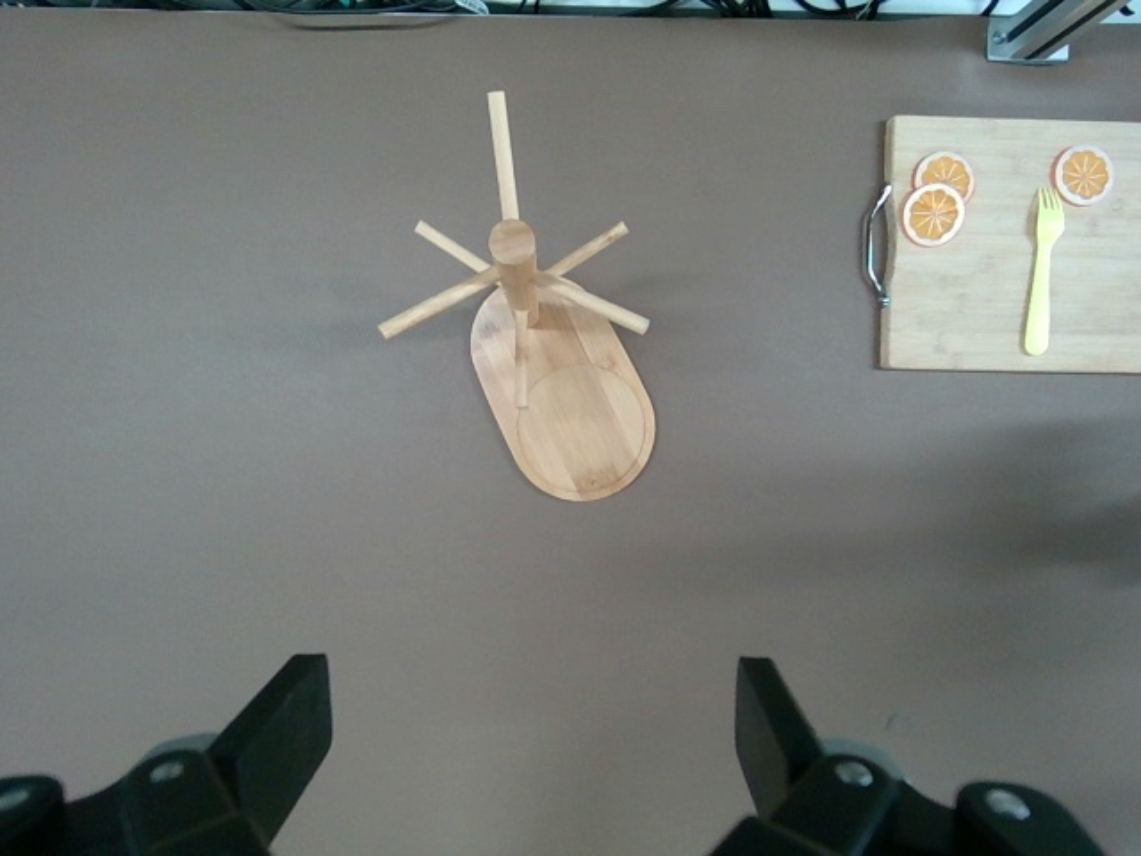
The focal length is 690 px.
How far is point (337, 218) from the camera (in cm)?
63.7
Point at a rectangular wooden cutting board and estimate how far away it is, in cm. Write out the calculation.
Location: (956, 316)
Edges: (1010, 369), (1014, 119)
Apparent size = sqrt((1014 - 1010)**2 + (369 - 119)**2) = 250 px
Real size ~ 23.7 cm
Depth = focal length * real size / apparent size = 690 * 23.7 / 250 = 65.4 cm
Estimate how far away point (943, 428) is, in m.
0.676
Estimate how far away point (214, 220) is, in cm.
63.1
